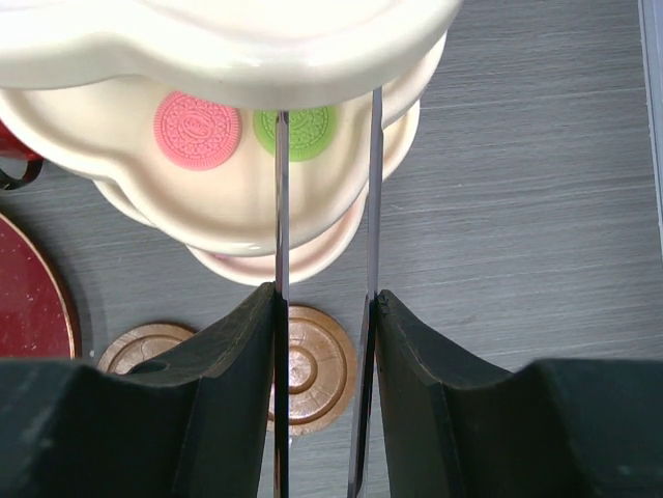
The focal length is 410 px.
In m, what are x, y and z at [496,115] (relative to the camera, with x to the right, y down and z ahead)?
(0.146, -0.119, 0.361)

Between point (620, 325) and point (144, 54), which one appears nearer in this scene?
point (144, 54)

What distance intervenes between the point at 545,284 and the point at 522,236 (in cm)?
4.8

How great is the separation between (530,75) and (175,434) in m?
0.413

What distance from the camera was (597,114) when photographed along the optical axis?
366mm

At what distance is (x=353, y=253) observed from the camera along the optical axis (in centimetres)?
35.4

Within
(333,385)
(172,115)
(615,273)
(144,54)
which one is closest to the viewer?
(144,54)

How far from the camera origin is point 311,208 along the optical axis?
0.213 meters

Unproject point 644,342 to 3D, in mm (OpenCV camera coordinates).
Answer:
(283, 86, 365)

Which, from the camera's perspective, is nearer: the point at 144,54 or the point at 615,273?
the point at 144,54

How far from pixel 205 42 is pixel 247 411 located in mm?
79

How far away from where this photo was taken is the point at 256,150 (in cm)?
21.8

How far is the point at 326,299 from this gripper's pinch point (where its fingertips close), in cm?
20.5

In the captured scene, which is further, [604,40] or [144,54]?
[604,40]

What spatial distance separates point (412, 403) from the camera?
5.0 cm

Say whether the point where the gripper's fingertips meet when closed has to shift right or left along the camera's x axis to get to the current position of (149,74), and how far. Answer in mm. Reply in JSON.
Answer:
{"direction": "left", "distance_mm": 43}

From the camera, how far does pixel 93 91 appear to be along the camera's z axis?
0.211 metres

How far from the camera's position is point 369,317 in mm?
112

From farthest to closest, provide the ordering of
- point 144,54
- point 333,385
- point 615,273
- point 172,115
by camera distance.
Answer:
point 615,273 > point 333,385 > point 172,115 > point 144,54

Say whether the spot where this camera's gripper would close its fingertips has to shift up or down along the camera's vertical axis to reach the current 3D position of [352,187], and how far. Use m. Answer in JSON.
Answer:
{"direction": "up", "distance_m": 0.050}

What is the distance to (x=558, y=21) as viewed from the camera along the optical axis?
0.365 m

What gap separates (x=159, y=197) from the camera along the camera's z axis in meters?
0.204

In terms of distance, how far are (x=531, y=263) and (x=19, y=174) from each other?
0.448 meters

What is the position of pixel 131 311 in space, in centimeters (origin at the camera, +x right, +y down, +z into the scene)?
(-17.3, 5.4, 34.5)

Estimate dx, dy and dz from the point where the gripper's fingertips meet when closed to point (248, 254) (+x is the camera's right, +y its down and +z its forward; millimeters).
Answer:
(-40, -15, 57)

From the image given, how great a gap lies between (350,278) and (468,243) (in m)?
0.109

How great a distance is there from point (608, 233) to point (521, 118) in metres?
0.131
